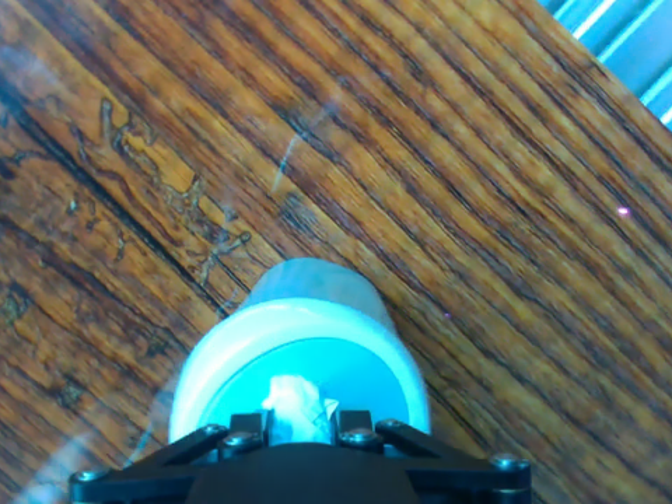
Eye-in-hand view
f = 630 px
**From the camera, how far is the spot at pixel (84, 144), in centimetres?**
41.3 cm

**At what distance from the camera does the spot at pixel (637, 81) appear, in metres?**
0.391 m

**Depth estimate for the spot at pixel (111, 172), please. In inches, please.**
16.4 in

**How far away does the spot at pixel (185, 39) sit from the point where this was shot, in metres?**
0.394 m

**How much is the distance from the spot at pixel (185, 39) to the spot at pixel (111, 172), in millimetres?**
100 mm

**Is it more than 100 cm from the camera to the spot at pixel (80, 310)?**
no

